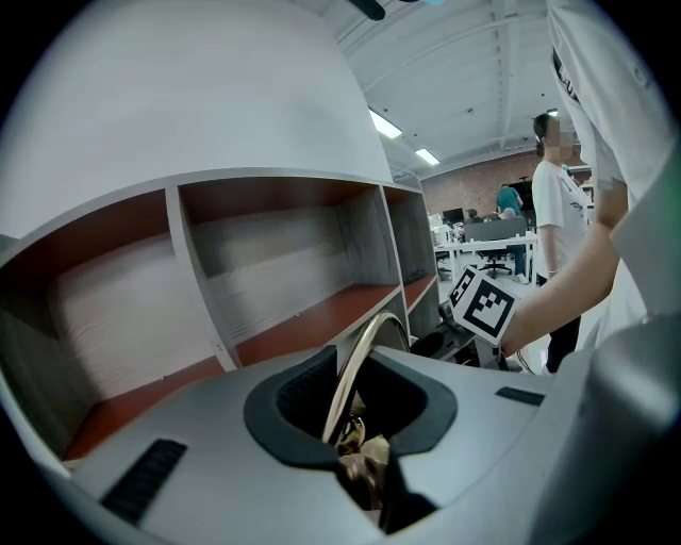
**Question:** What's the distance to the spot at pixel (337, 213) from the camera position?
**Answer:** 367 millimeters.

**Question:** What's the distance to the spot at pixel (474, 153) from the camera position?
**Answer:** 2159 millimeters.

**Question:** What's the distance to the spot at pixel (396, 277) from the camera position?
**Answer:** 312 millimeters.

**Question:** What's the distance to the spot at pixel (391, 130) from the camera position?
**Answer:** 1398 millimeters.

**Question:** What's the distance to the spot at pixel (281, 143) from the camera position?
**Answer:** 264 millimeters.

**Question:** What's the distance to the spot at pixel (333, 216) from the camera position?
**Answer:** 364 millimeters.

